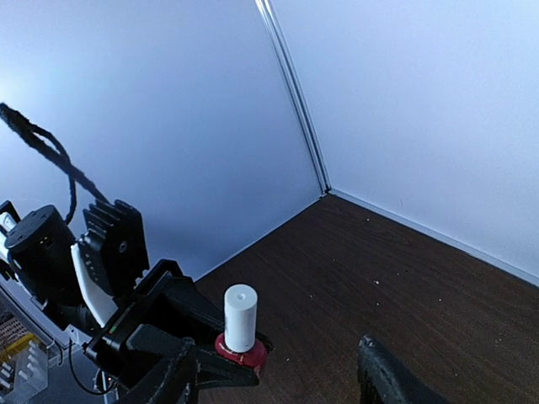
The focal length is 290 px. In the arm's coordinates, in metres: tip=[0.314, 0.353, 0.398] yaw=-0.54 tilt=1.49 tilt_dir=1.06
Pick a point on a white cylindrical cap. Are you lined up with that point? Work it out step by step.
White cylindrical cap: pixel (240, 296)
Spot straight below the gripper: below the picture
Gap right in the picture ≈ -0.018 m
Gap up in the picture ≈ 0.034 m
Picture right, in the arm's axes = (cos(yaw), sin(yaw)) = (cos(-0.54), sin(-0.54)) = (0.858, -0.514)
Picture up, in the arm's axes = (-sin(yaw), cos(yaw)) = (0.514, 0.858)
Move = gap right · picture right + gap up · picture up = -0.018 · (0.858, -0.514) + 0.034 · (0.514, 0.858) = (0.002, 0.038) m
Target = tip + move = (0.314, 0.353) + (0.002, 0.038) = (0.316, 0.391) m
Length of the move = √(0.002² + 0.038²) = 0.038 m
Lined up (within 0.02 m)? 0.038 ≥ 0.02, so no
